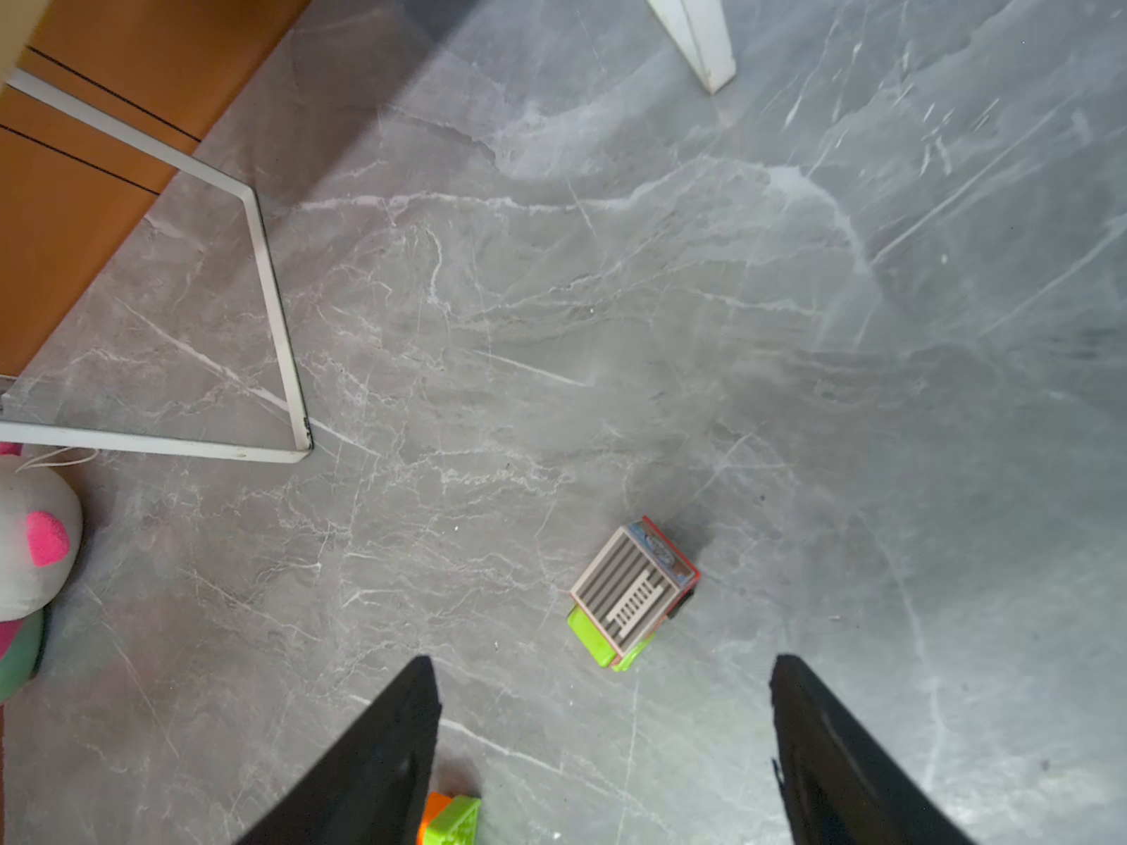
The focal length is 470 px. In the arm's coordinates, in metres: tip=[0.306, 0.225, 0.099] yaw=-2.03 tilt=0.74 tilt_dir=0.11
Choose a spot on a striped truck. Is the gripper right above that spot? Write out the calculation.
Striped truck: pixel (630, 592)
Going straight down, the gripper lands at: (715, 594)
Offset right in the image ~ -0.018 m
Offset up in the image ~ 0.005 m
Image right, in the arm's axes = (cos(yaw), sin(yaw)) = (cos(-2.03), sin(-2.03)) = (-0.443, -0.896)
Image up, in the arm's axes = (-sin(yaw), cos(yaw)) = (0.896, -0.443)
Move = offset right * image right + offset up * image up = -0.018 * (-0.443, -0.896) + 0.005 * (0.896, -0.443) = (0.012, 0.014) m
New position = tip + move = (0.306, 0.225) + (0.012, 0.014) = (0.318, 0.239) m
Length of the move = sqrt(0.012**2 + 0.014**2) = 0.018 m
Lined up (within 0.02 m)? 0.018 < 0.02, so yes
